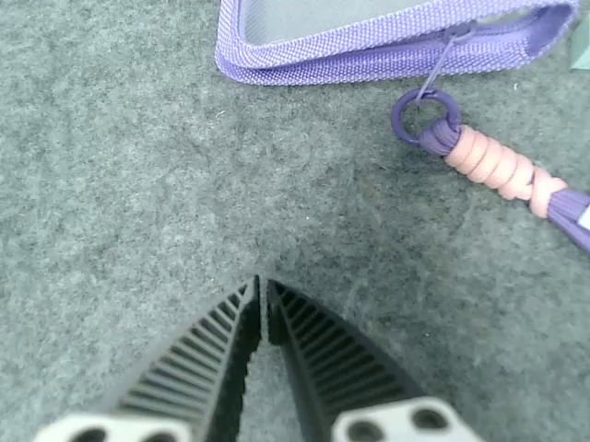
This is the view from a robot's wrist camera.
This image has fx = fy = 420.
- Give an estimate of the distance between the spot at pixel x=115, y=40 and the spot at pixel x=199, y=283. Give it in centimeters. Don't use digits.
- eleven centimetres
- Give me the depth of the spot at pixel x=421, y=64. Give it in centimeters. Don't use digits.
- sixteen centimetres
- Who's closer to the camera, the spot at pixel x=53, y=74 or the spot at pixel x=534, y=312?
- the spot at pixel x=534, y=312
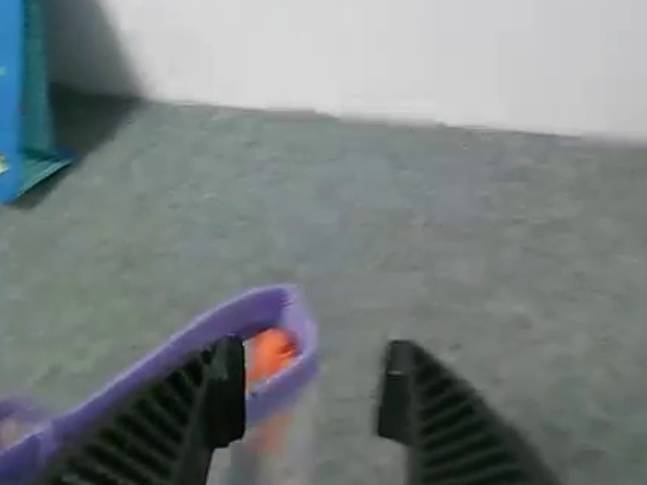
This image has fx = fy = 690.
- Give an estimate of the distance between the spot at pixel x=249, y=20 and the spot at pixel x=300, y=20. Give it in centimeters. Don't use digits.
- four centimetres
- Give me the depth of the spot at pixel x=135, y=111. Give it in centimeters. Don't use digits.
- fifty-seven centimetres
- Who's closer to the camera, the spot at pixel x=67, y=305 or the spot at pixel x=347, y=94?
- the spot at pixel x=67, y=305
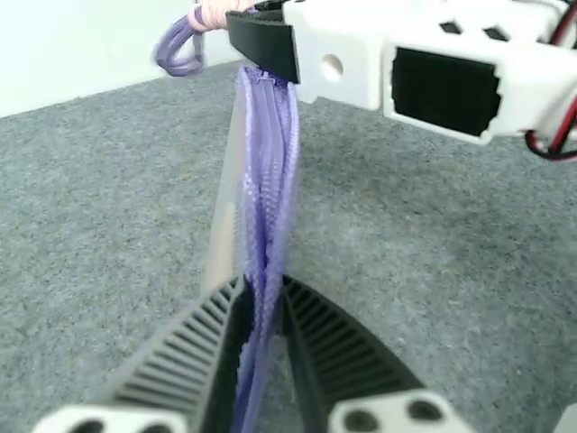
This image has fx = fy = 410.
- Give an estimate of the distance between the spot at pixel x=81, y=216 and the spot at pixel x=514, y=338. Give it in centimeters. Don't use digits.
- thirty-four centimetres
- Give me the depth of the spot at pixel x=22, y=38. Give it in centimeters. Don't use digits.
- thirty-nine centimetres
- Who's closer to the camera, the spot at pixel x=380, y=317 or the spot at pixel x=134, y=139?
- the spot at pixel x=380, y=317
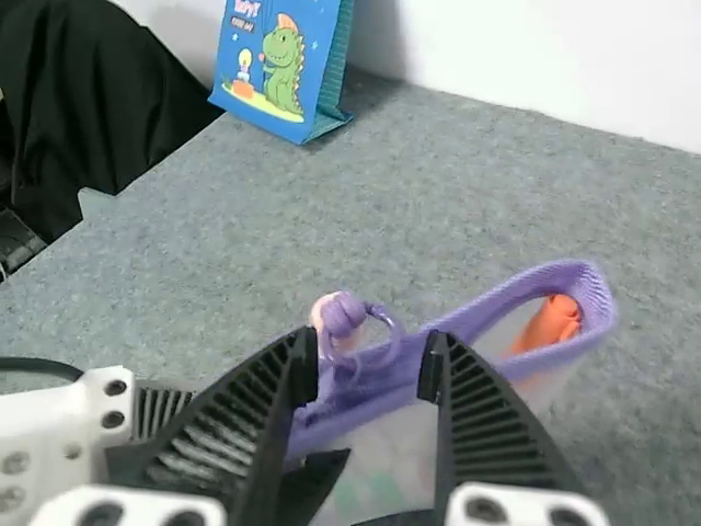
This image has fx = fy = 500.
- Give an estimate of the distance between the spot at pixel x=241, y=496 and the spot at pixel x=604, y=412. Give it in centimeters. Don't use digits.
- thirty-one centimetres
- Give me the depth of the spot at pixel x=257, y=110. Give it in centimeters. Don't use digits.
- fifty-nine centimetres
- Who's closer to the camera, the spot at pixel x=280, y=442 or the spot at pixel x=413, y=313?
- the spot at pixel x=280, y=442
